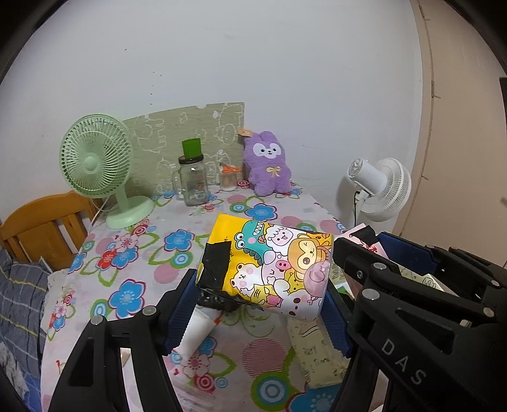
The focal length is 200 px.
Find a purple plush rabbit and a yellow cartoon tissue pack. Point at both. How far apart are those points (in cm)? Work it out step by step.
Purple plush rabbit: at (269, 164), depth ≈ 56.8 cm
Yellow cartoon tissue pack: at (269, 266), depth ≈ 10.1 cm
Gap in the image plane ≈ 19.7 cm
Depth gap = 56.8 − 10.1 = 46.7 cm
Distance = √(gap in the image plane² + depth gap²) = √(19.7² + 46.7²) = 50.7 cm
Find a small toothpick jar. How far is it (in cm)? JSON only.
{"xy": [229, 179], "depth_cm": 59.9}
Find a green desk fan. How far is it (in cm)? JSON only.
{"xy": [98, 164], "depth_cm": 32.1}
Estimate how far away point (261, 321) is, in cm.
25.9
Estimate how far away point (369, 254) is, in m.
0.092
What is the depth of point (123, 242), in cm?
40.8
